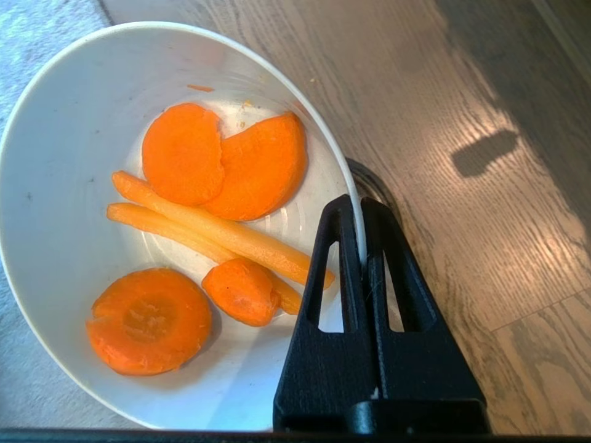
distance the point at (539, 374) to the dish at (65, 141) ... 21.3 in.
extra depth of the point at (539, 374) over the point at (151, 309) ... 12.3 in.
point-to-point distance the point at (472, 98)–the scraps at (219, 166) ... 17.6 in.
